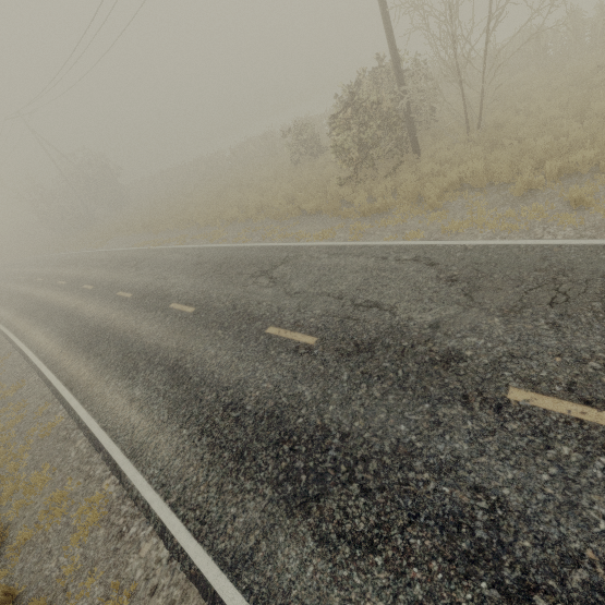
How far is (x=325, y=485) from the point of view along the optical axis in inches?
183

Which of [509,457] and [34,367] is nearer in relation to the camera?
[509,457]

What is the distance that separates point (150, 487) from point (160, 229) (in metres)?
18.8

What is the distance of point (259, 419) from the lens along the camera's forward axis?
603cm

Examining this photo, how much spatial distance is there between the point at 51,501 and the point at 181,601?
13.7ft

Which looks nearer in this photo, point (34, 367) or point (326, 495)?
point (326, 495)

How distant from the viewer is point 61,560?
594 centimetres

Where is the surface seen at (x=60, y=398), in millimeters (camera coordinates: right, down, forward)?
(-6718, 2645, 10173)

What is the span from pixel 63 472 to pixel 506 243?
10.3 metres

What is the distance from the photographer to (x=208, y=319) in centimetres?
959

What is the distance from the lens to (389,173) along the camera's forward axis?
12612mm

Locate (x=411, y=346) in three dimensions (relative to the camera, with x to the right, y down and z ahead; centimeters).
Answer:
(182, 71, 574)

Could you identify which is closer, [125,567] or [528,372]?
[528,372]

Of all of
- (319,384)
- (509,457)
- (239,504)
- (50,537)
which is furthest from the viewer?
(50,537)

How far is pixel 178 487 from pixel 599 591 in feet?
17.5

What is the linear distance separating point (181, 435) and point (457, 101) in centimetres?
1897

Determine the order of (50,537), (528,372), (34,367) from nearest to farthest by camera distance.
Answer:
(528,372), (50,537), (34,367)

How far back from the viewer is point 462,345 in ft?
17.4

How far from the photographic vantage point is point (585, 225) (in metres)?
6.52

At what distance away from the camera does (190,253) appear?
1544 centimetres

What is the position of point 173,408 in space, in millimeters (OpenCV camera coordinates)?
(-2606, 2139, 7347)

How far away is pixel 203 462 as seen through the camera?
5.90 meters
